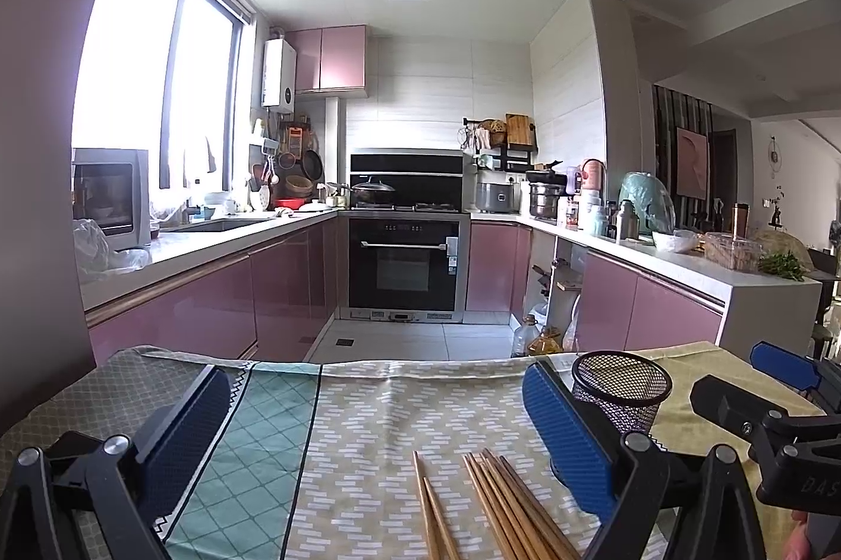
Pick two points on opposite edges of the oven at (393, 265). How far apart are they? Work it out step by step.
Real size ≈ 82.0 cm
Edge pixels: (347, 264), (466, 268)
Size in pixels = √((466 − 347)² + (268 − 264)²) = 119 px
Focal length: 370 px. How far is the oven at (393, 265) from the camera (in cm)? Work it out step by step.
Distance = focal length × real size ÷ size in pixels = 370 × 82.0 ÷ 119 = 255.0 cm
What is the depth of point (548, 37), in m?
2.109
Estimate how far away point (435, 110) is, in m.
2.792
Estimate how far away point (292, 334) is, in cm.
162.5
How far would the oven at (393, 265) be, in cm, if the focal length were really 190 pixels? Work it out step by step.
Distance = focal length × real size ÷ size in pixels = 190 × 82.0 ÷ 119 = 130.9 cm
